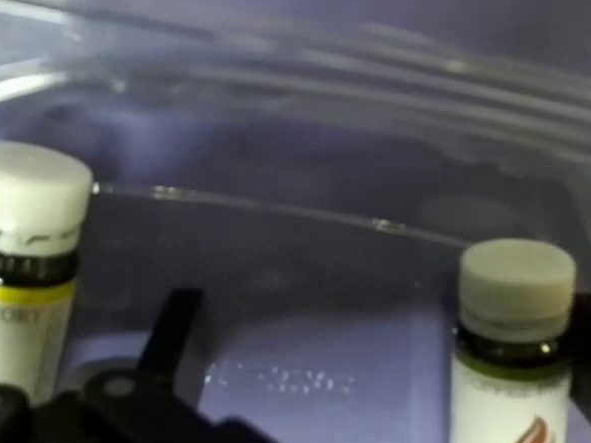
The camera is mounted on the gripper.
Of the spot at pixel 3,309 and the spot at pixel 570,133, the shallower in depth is the spot at pixel 3,309.
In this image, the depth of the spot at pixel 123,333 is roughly 156 millimetres.
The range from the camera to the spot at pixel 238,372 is 166 millimetres.
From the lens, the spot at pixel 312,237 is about 158 millimetres away.
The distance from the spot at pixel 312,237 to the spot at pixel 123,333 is 46 millimetres.
